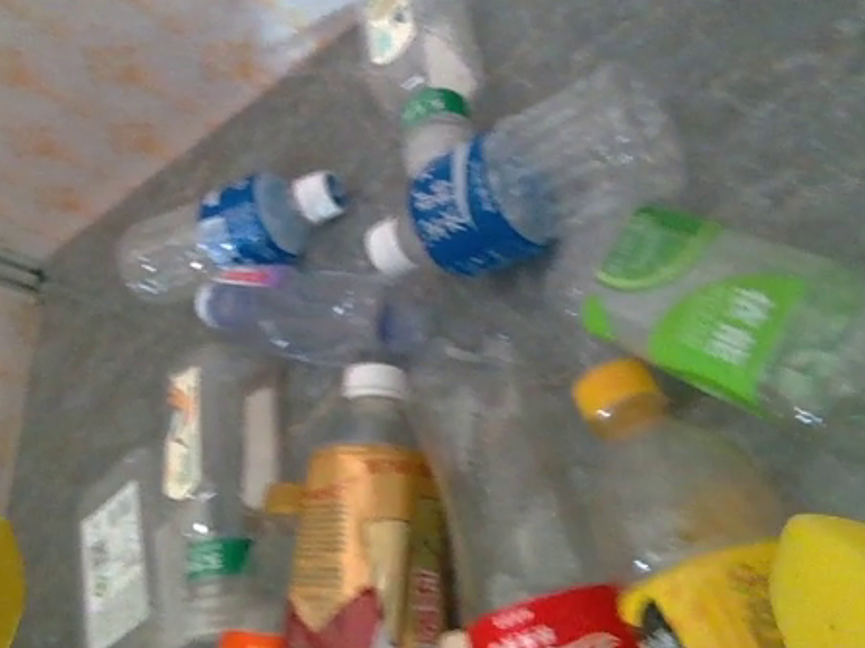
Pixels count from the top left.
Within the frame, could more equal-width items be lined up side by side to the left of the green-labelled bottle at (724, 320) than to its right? Yes.
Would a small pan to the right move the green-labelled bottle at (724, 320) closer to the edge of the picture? No.
